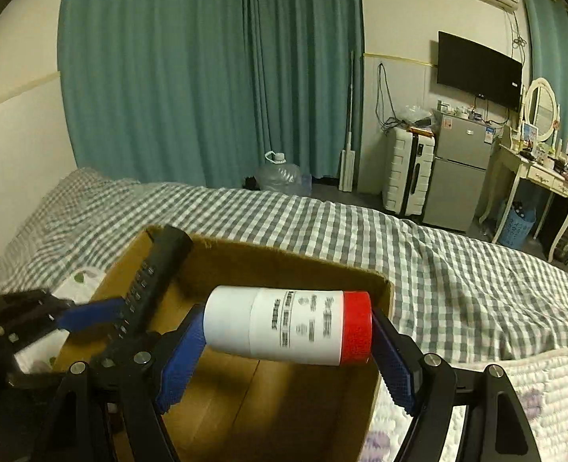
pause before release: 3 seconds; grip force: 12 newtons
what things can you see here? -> a white bottle with a red end, an open cardboard box, a dark cylinder, a bed, curtains, a suitcase, a small fridge, a tv and a dressing table with a mirror.
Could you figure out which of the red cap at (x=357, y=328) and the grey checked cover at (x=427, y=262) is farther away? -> The grey checked cover
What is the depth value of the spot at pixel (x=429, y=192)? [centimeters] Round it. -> Around 142 centimetres
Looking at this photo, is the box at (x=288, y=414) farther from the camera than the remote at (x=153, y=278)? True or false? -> True
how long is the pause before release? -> the pause before release is 3 seconds.
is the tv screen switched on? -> no, it's dark
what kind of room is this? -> a bedroom
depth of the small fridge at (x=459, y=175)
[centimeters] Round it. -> Around 129 centimetres
